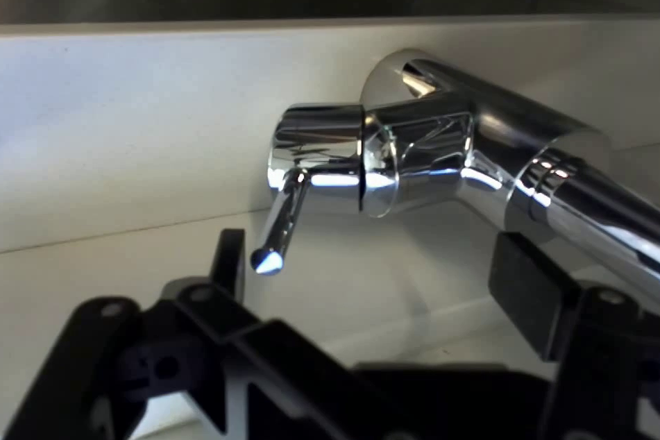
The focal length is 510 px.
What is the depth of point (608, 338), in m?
0.10
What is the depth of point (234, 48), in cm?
23.2
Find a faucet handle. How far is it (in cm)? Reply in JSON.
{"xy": [314, 163], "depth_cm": 19.7}
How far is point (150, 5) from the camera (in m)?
0.33
